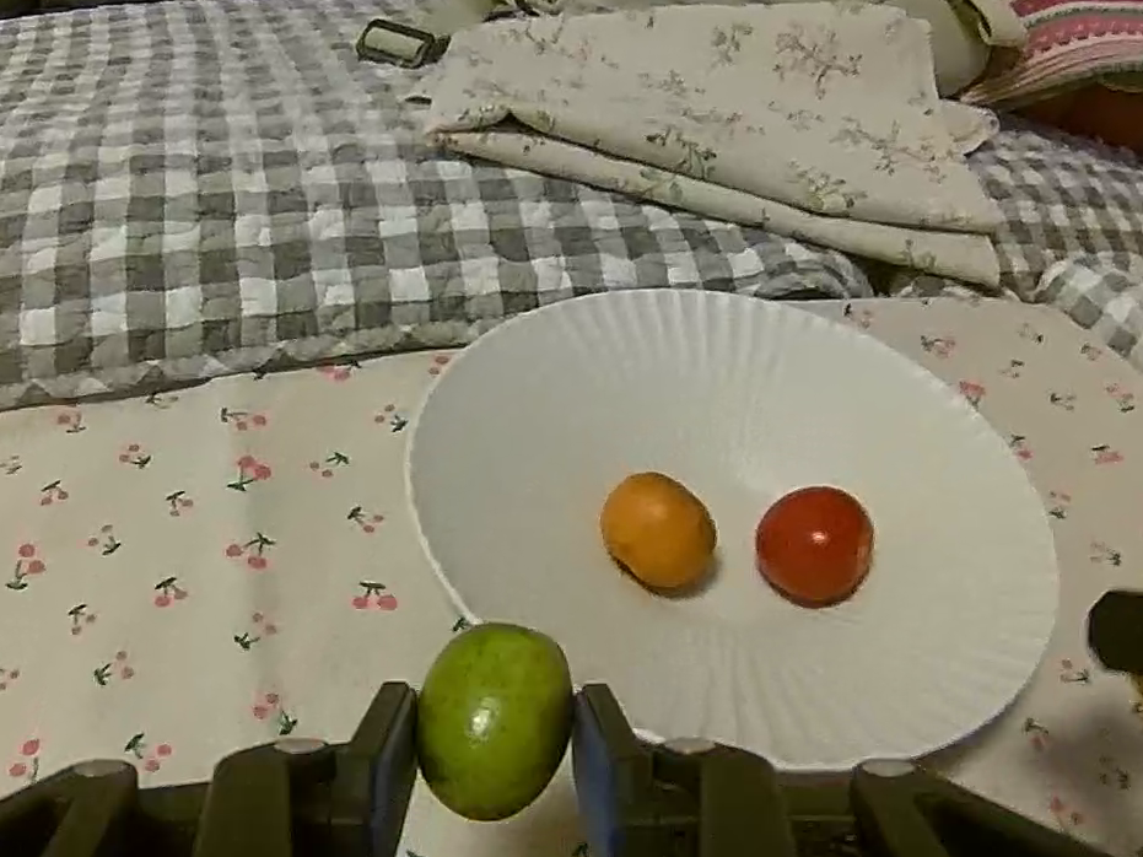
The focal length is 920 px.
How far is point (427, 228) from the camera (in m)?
0.384
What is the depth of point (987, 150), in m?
0.501
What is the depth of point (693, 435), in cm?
33.6
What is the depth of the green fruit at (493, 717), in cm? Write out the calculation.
Physical size: about 3.2 cm
Edge pixels: (489, 821), (498, 623)
Size in pixels = sqrt((498 - 489)^2 + (821 - 623)^2) = 198 px
Distance from the camera = focal length * physical size / size in pixels = 920 * 3.2 / 198 = 14.9 cm
